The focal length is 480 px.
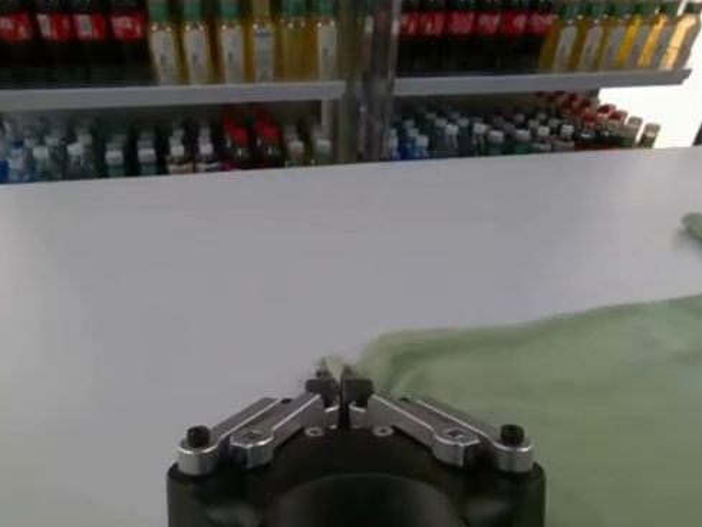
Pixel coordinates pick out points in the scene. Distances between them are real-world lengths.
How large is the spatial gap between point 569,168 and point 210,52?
0.815 m

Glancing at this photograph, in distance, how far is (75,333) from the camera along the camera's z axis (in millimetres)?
239

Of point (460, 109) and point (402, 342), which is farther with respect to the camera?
point (460, 109)

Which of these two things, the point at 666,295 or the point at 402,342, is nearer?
the point at 402,342

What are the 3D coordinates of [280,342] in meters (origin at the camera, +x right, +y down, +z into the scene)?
(-0.038, 0.042, 0.248)

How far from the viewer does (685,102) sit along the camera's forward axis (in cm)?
206.3

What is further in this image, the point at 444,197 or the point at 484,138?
the point at 484,138

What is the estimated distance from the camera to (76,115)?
113.8 cm

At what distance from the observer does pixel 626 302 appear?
0.302 meters

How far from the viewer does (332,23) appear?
103.9 cm

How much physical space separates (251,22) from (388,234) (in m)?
0.846

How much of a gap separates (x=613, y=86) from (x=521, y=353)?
4.319ft

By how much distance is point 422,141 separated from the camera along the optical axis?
4.060ft

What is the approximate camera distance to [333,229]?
353 mm

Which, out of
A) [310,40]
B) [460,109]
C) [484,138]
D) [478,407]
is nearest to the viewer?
[478,407]

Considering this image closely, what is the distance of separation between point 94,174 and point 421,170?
881 millimetres

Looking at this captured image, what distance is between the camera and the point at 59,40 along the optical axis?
0.901m

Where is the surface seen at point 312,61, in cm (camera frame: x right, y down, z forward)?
(-9.0, -45.7, 107.3)

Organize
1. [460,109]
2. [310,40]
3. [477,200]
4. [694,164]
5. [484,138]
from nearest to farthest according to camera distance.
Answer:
[477,200] → [694,164] → [310,40] → [484,138] → [460,109]

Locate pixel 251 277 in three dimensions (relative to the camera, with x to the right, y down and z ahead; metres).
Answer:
(-0.063, 0.009, 0.294)

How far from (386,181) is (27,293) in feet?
0.956

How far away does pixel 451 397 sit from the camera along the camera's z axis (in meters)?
0.224

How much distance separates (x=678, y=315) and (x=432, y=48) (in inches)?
39.97
